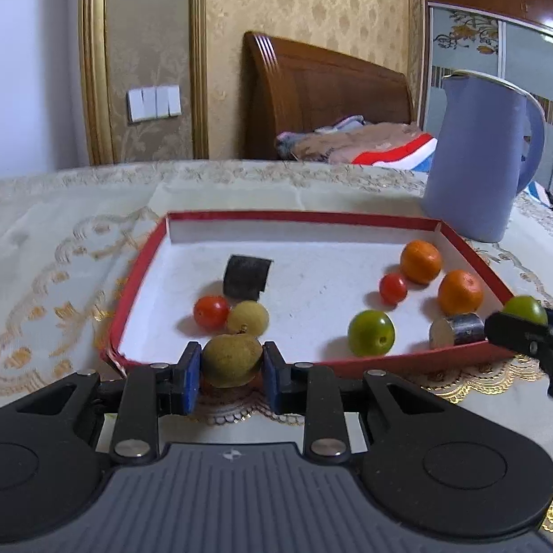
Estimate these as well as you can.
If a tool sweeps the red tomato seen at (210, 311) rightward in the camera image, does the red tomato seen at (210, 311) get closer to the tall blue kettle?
Yes.
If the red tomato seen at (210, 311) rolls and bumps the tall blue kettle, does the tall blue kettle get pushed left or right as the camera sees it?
Right.
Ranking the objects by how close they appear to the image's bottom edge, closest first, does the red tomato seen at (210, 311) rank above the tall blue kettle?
Yes.
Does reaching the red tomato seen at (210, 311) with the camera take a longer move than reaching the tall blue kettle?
No.
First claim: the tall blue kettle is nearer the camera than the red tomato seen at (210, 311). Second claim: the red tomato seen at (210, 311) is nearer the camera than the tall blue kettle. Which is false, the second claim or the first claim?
The first claim.
